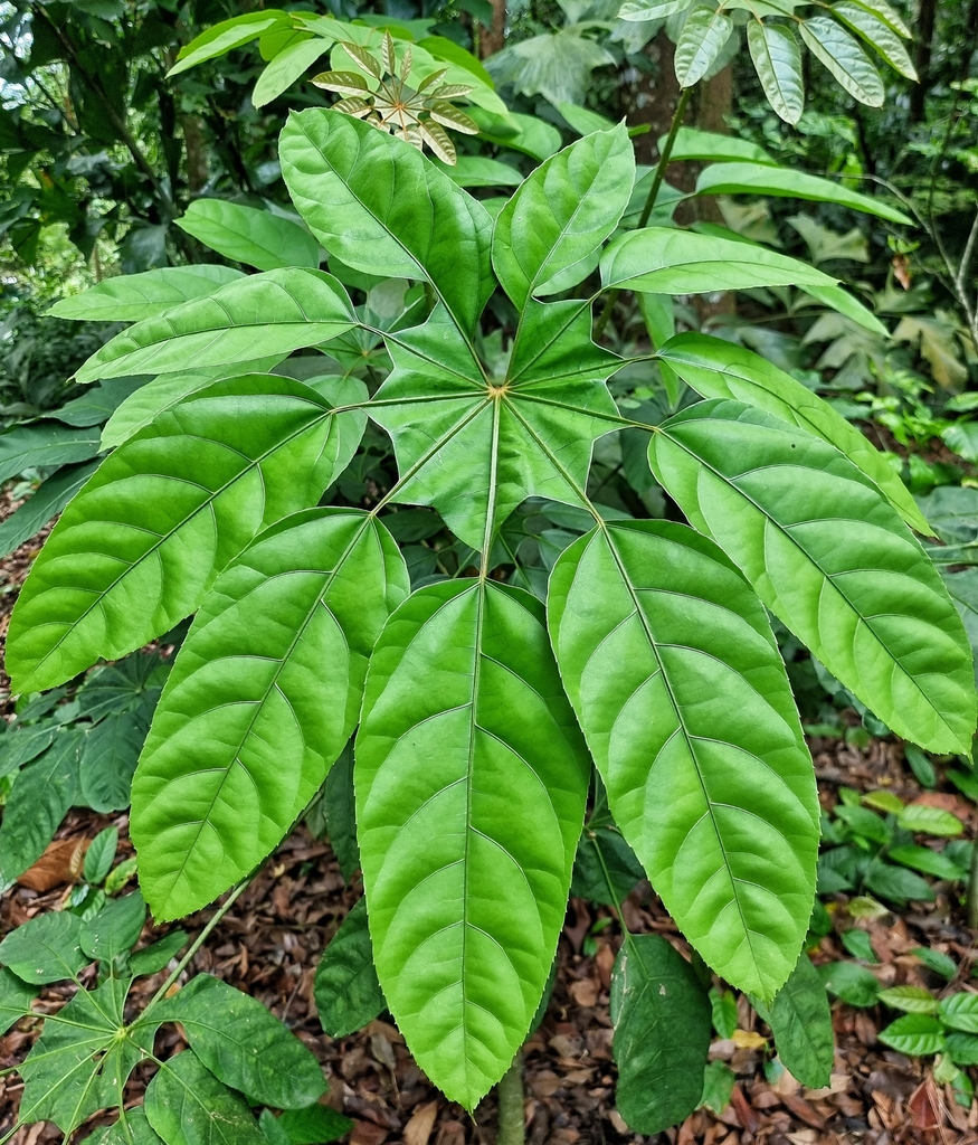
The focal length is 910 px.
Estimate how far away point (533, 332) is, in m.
0.39
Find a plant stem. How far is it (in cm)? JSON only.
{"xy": [649, 197], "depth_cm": 52.5}
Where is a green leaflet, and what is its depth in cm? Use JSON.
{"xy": [466, 823], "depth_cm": 30.6}
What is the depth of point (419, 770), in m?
0.31
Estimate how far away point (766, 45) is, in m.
0.42
